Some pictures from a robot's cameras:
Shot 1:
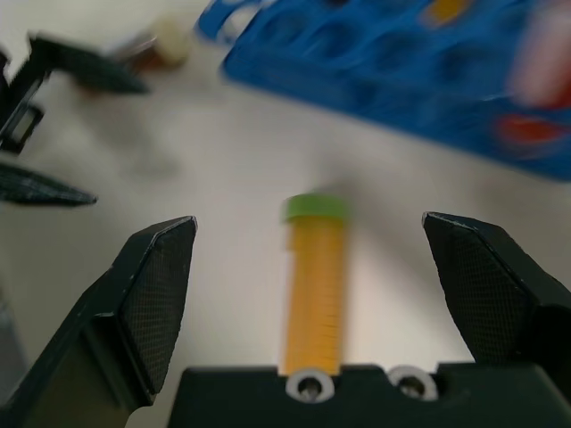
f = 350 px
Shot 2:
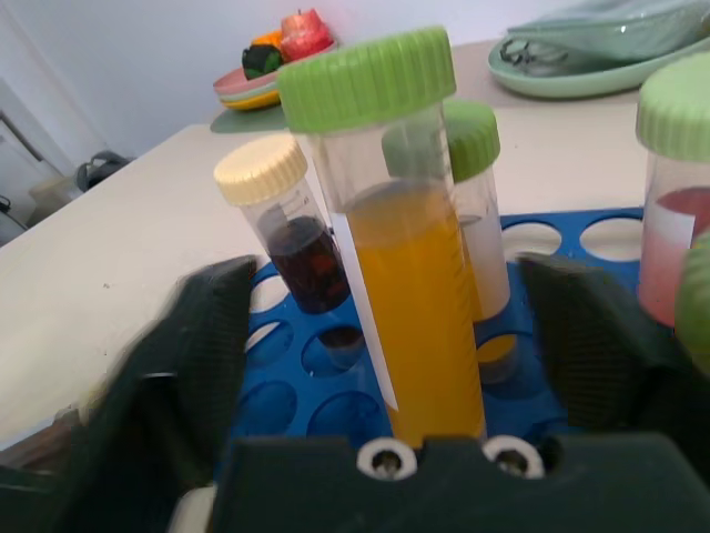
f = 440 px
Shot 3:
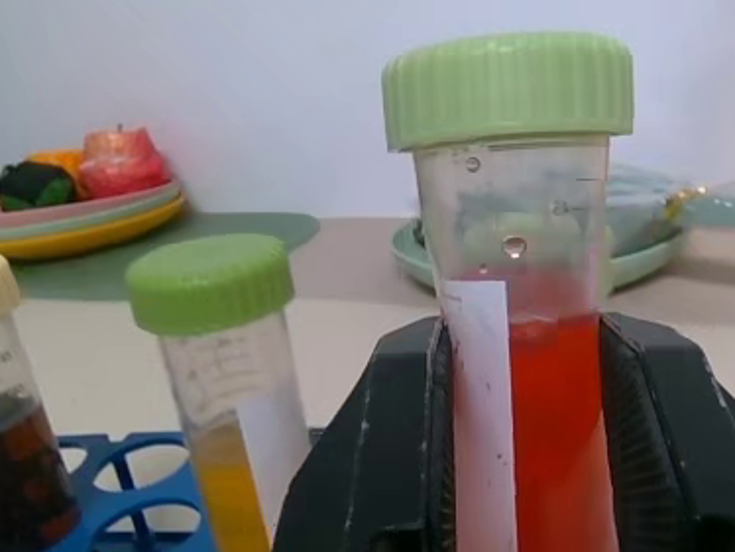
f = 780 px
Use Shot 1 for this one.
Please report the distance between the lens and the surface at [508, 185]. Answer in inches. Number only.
6.8
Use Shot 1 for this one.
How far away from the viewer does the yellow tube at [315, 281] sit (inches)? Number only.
6.5
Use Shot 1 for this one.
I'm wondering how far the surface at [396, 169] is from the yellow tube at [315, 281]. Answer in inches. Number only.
3.1
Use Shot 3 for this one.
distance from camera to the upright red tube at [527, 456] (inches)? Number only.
3.8
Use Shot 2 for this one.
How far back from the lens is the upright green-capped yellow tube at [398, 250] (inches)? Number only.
3.7
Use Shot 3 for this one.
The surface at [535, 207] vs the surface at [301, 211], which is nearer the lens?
surface at [535, 207]
